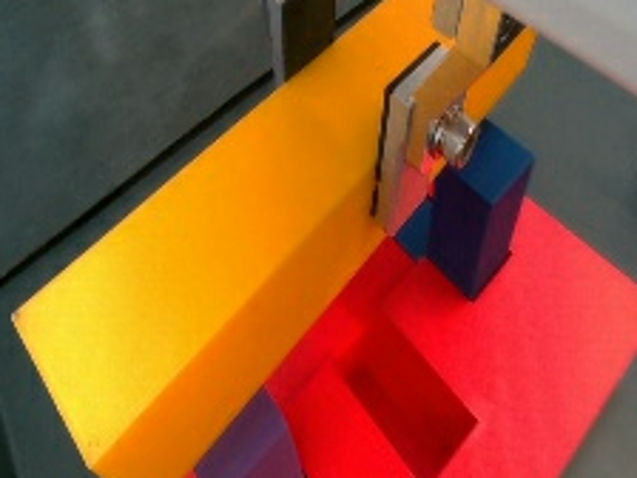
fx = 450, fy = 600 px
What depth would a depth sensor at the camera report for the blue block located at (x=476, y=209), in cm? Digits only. 18.8
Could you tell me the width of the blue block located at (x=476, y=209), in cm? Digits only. 3.9
